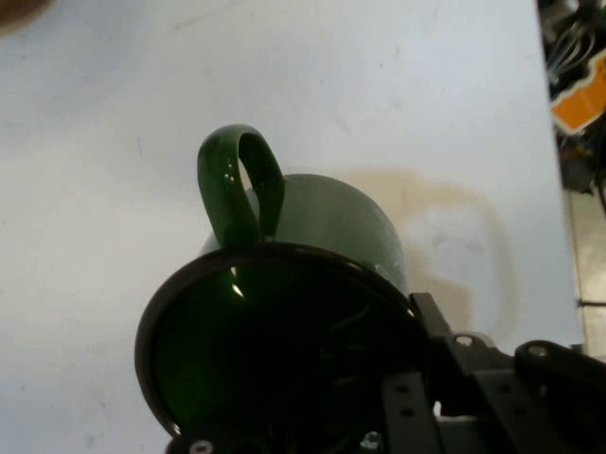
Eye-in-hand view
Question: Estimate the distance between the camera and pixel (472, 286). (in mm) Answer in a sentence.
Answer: Pixel (472, 286) sits 329 millimetres from the camera.

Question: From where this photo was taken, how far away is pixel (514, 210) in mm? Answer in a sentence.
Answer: The depth of pixel (514, 210) is 320 millimetres.

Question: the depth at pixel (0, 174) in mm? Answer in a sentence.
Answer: Seen from the camera, pixel (0, 174) lies at a depth of 344 millimetres.

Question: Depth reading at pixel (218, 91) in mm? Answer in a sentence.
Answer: Seen from the camera, pixel (218, 91) lies at a depth of 325 millimetres.

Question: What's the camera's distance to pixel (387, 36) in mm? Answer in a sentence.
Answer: The image puts pixel (387, 36) at a depth of 312 millimetres.

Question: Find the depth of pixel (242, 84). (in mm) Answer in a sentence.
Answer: The distance between the lens and pixel (242, 84) is 323 millimetres.

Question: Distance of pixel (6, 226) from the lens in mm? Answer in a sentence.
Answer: Relative to the camera, pixel (6, 226) sits at a depth of 349 millimetres.

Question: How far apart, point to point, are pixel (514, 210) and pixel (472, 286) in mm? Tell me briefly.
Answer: Straight-line distance, pixel (514, 210) to pixel (472, 286): 49 millimetres.

